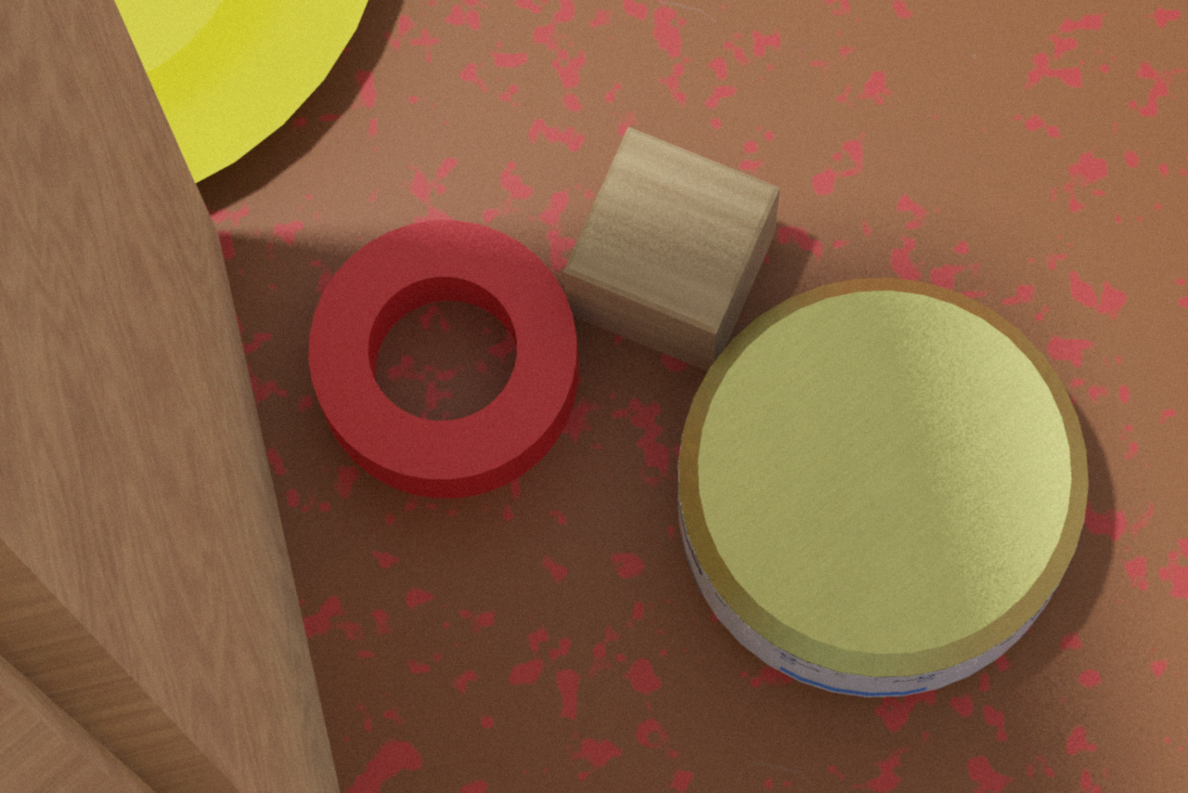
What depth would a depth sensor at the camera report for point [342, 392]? around 71.1 cm
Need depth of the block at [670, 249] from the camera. around 70.1 cm
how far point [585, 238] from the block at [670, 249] around 1.8 cm
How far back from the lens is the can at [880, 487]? around 68.7 cm
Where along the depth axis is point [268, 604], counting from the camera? around 63.0 cm
